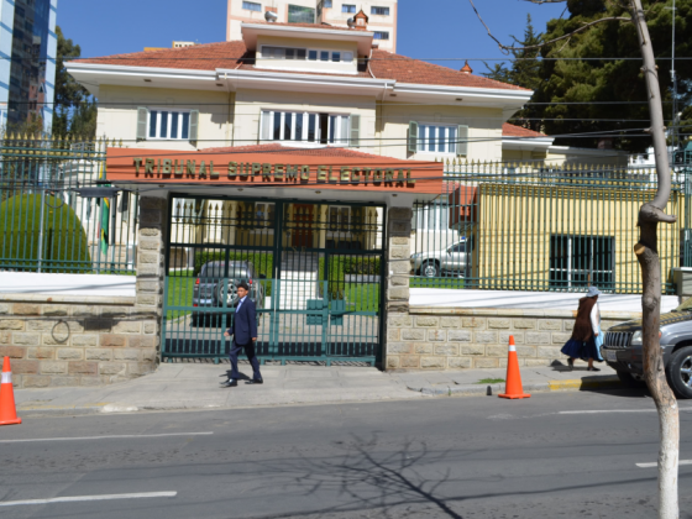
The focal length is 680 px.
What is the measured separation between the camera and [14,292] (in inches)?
526

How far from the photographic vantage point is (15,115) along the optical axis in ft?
210

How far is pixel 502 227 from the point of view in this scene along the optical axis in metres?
14.0

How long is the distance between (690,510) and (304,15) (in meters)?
46.9

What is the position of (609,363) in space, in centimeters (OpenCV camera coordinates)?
(432, 171, 1092)

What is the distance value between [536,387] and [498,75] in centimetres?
4342

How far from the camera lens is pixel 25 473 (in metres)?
6.77

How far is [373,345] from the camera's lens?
560 inches

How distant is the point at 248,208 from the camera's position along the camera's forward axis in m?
14.7

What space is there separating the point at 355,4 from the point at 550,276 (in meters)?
59.0

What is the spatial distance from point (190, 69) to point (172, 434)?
72.0ft

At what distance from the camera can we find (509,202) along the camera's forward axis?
14.0m

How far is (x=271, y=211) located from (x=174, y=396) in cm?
462

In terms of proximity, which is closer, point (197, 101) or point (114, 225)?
point (114, 225)

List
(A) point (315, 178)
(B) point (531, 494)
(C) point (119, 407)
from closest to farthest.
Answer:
(B) point (531, 494) < (C) point (119, 407) < (A) point (315, 178)

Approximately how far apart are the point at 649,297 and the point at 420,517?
8.31 ft

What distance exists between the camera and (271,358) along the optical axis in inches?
555

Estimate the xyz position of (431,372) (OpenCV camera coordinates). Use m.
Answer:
(1.67, 2.20, 13.14)

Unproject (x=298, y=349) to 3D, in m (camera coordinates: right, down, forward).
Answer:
(-0.97, 1.85, 14.12)

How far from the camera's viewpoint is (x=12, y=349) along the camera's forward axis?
13133mm

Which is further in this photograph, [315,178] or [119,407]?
[315,178]

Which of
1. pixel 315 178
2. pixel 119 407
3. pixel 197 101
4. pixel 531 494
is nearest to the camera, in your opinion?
pixel 531 494
